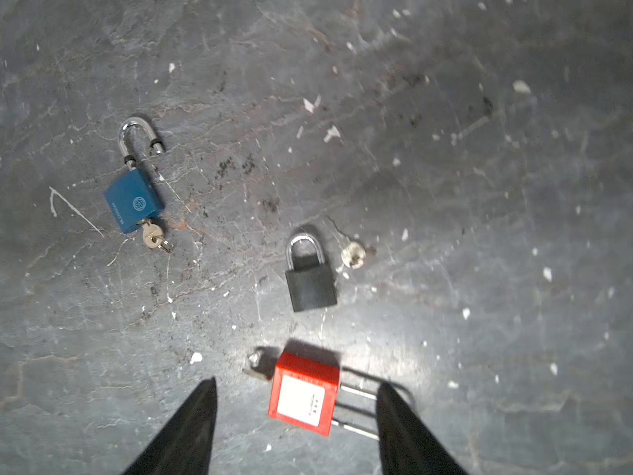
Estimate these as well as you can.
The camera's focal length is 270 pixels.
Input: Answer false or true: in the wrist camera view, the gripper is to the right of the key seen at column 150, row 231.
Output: true
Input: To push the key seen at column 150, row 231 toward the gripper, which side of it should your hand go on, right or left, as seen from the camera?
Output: left
